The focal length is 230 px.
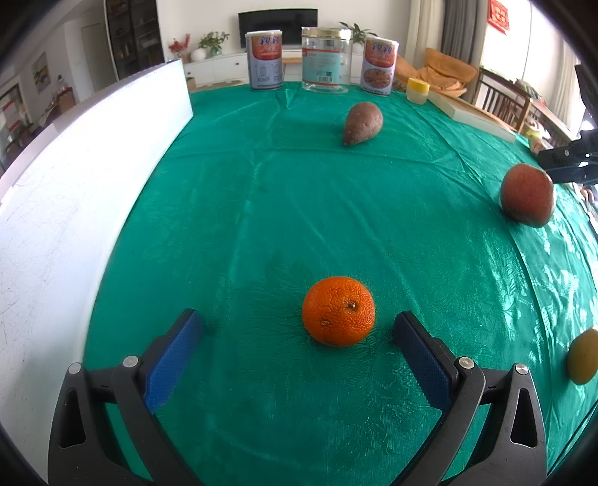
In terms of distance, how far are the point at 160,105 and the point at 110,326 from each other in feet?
0.725

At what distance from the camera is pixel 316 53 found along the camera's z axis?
27.3 centimetres

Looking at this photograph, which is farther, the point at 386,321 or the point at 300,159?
the point at 300,159

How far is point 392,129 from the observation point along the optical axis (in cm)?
24.5

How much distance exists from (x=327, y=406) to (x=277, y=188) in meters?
0.146

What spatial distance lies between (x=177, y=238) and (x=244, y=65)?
2687 mm

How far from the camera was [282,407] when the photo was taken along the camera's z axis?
85mm

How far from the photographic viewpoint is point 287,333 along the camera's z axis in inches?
4.22

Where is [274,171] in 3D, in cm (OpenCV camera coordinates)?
(-1.8, -6.3, 18.4)

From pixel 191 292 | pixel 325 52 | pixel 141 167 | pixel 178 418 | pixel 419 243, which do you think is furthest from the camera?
pixel 325 52

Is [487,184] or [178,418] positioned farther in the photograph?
[487,184]

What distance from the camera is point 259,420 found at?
0.267 ft

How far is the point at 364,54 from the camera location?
0.296m

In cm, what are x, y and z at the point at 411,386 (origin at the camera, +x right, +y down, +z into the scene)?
(5.7, 6.8, 8.8)

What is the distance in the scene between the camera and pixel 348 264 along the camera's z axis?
0.429ft

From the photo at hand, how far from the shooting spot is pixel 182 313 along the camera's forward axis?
0.324 feet

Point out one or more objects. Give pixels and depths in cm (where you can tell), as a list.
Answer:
- yellow fruit (583, 355)
- small yellow-lidded jar (418, 90): 32.2 cm
- sweet potato (361, 122): 19.5 cm
- clear jar (326, 59)
- orange (338, 316): 9.0 cm
- white board (75, 194)

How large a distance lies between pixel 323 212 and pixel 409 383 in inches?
4.66
